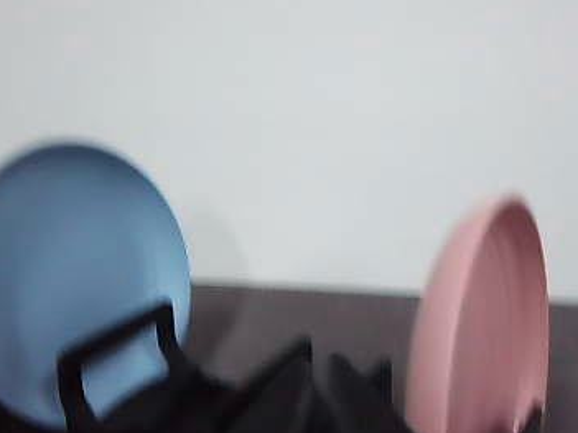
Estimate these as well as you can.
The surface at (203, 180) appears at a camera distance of 759 millimetres.
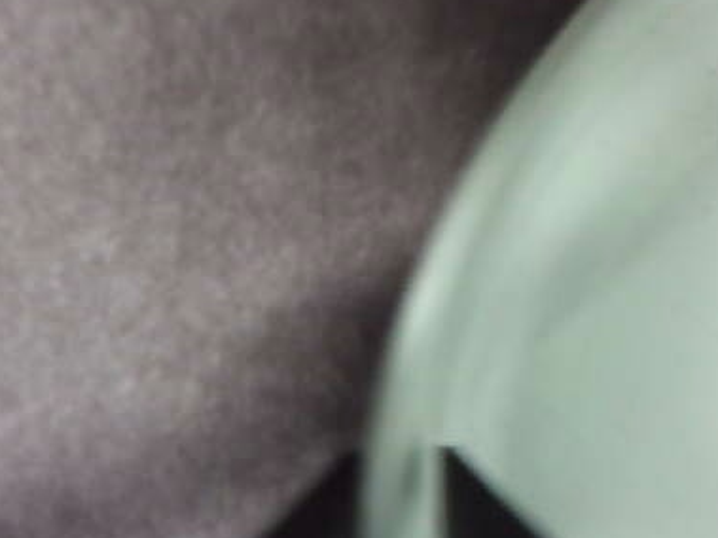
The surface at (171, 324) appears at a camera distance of 124 millimetres.
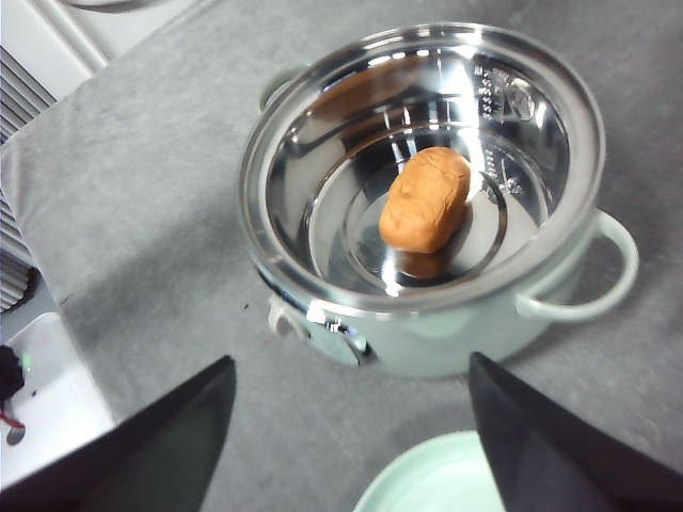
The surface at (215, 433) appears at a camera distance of 108 millimetres.
